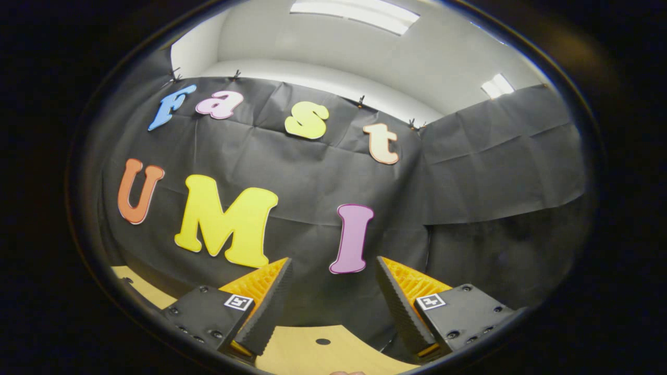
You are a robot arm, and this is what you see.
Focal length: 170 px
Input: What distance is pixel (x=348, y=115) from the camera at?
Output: ~82.1 cm
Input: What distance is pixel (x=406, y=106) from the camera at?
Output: ~163.3 cm
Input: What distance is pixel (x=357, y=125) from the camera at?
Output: ~82.6 cm
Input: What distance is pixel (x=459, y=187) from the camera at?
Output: ~65.5 cm
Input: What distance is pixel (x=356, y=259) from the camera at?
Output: ~60.5 cm
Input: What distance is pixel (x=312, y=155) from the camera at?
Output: ~66.6 cm
